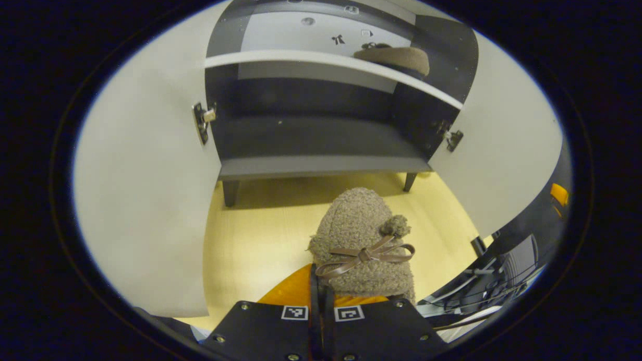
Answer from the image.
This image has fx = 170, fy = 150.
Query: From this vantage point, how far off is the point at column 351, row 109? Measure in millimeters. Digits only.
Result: 528
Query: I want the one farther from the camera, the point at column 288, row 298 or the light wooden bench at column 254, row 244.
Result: light wooden bench at column 254, row 244
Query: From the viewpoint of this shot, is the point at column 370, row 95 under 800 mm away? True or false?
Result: True
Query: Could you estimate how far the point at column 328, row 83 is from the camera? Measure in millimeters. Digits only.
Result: 434
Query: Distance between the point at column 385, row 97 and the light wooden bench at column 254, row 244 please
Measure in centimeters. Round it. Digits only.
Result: 66
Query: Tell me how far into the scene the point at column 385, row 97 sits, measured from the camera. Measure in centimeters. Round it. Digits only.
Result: 50
